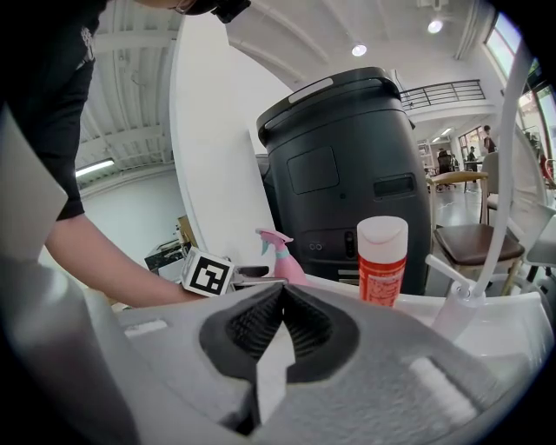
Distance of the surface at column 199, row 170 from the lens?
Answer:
12.0 inches
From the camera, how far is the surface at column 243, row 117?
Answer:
15.6 inches
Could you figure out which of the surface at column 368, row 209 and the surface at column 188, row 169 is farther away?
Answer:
the surface at column 368, row 209
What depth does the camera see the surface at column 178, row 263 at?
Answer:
30.8 inches
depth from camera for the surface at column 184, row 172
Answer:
11.0 inches
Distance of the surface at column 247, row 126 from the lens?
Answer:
16.1 inches
